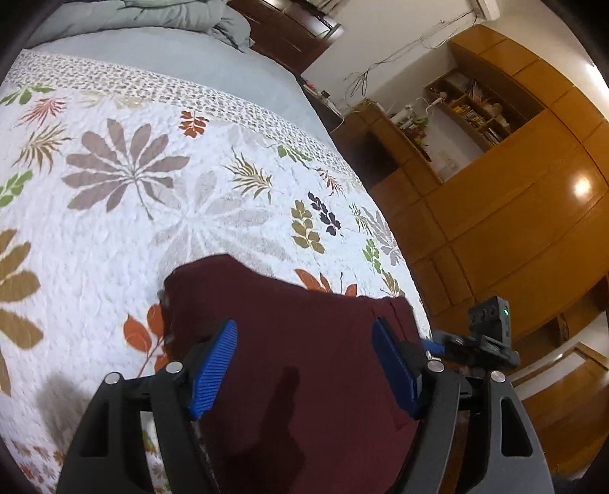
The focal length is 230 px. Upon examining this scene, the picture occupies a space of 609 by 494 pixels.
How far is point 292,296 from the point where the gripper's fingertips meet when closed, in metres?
0.082

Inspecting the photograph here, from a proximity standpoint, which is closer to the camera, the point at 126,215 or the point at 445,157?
the point at 126,215

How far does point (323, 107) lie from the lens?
5.053 ft

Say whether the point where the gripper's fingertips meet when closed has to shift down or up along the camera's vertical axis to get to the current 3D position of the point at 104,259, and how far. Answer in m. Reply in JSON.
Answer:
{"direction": "up", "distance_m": 0.035}

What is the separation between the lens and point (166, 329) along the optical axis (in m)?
0.156

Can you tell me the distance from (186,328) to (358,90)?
7.917 feet

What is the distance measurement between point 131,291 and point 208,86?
1.804 ft

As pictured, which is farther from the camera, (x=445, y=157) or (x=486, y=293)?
(x=445, y=157)

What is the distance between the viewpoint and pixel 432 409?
5.2 centimetres

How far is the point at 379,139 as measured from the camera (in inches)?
67.82

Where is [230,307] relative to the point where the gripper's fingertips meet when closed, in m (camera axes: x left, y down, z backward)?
(0.056, 0.001, -0.041)

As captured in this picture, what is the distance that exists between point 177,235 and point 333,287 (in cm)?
21.8

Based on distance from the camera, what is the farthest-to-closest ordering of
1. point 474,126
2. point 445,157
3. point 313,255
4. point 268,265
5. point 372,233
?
1. point 445,157
2. point 474,126
3. point 372,233
4. point 313,255
5. point 268,265

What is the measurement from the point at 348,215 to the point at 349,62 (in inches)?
77.25

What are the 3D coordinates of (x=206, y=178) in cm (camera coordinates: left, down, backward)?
(12.6, -10.6, -27.2)

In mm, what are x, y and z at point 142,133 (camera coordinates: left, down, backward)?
(223, -174, -232)

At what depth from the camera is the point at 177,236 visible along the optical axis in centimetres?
20.4

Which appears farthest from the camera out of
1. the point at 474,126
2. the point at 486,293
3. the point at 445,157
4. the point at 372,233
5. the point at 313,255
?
the point at 445,157

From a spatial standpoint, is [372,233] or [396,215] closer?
[372,233]

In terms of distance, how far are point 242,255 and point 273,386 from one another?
0.145 metres

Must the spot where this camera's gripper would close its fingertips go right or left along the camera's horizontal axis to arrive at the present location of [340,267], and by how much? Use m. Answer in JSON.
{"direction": "right", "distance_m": 0.057}

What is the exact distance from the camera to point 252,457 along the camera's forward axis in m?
0.112

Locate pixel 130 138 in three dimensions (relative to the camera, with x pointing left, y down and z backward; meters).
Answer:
(0.229, -0.161, -0.216)

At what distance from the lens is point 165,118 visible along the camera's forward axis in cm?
27.8

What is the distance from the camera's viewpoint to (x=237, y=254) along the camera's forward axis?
24.7 centimetres

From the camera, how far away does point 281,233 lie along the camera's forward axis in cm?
31.4

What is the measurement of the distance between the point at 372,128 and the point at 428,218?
1031 millimetres
